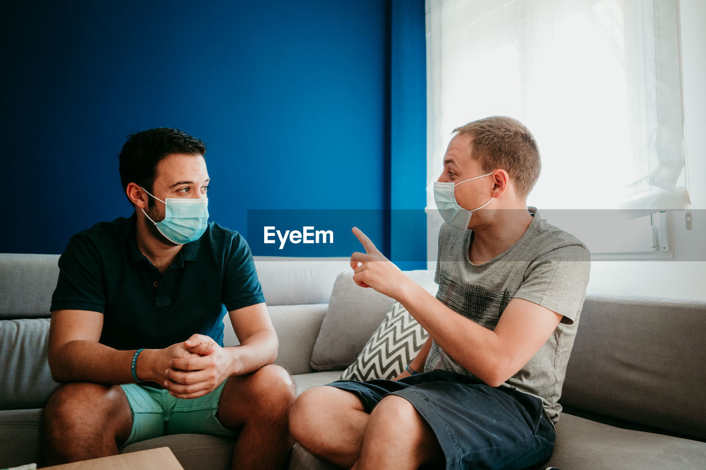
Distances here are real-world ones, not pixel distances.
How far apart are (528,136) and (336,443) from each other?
2.92 feet

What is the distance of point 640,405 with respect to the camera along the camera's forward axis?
1202 mm

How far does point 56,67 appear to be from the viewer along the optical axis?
7.18 ft

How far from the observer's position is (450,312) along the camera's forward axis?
3.12 feet

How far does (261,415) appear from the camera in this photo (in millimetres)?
1136

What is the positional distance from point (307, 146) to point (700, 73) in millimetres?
1899

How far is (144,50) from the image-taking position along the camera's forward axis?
7.78 feet

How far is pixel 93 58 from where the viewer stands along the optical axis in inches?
89.1

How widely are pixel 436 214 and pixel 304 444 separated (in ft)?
7.06

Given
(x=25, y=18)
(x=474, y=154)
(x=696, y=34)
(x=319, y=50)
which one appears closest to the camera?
(x=474, y=154)

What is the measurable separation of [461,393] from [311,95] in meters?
2.26

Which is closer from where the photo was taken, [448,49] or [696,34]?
[696,34]

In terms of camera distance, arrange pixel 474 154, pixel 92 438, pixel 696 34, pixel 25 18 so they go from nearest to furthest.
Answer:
pixel 92 438 < pixel 474 154 < pixel 696 34 < pixel 25 18

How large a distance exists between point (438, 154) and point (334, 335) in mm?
1494

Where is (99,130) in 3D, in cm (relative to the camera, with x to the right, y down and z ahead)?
(-123, -50, 226)

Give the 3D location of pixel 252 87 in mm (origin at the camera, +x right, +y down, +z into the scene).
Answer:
(-568, -834, 2639)

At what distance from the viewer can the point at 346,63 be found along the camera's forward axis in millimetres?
2969

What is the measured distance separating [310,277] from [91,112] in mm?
1320

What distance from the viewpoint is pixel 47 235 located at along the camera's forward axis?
7.08 ft

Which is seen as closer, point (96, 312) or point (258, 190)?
point (96, 312)

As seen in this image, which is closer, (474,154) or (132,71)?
(474,154)

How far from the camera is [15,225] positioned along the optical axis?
210 centimetres

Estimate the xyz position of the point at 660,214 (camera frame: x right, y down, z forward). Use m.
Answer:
(1.26, -0.09, 1.91)
